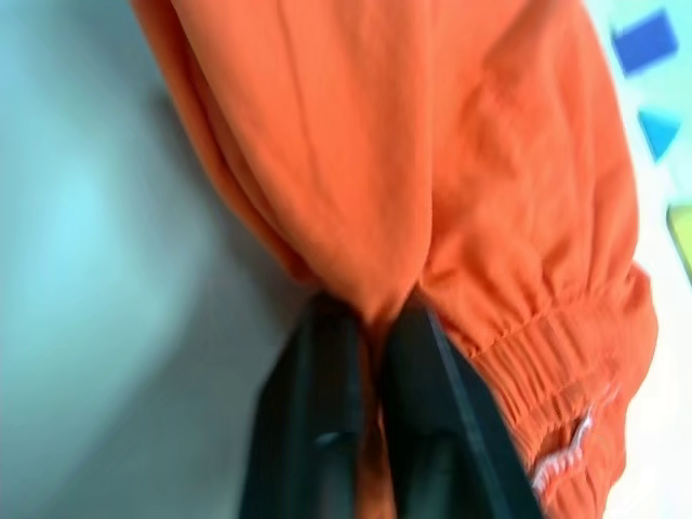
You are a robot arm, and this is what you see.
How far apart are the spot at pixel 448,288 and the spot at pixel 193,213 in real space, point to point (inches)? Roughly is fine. Close to 2 inches.
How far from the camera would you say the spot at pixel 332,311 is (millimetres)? I'd estimate 67 millimetres.
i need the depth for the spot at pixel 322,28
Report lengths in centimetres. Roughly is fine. About 7 centimetres from the camera.
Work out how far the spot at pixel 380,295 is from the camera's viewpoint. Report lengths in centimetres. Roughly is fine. It's about 7 centimetres away.
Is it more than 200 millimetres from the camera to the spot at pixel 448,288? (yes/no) No
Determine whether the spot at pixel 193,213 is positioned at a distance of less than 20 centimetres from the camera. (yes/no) Yes
